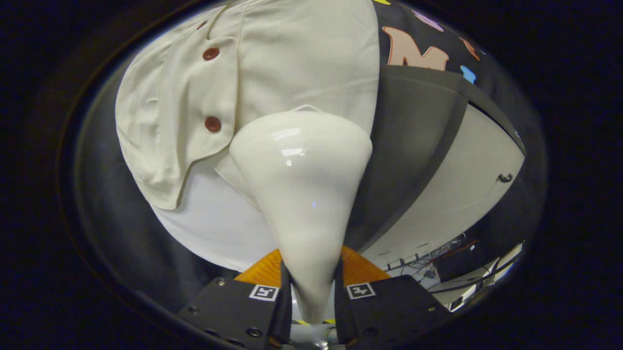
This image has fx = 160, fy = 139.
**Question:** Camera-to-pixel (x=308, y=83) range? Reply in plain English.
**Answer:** It's 8.3 cm away.

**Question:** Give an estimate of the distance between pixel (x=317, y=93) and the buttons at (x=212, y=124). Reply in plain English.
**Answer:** Somewhere around 8.4 cm.

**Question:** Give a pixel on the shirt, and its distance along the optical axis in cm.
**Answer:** (x=292, y=63), 7.1 cm

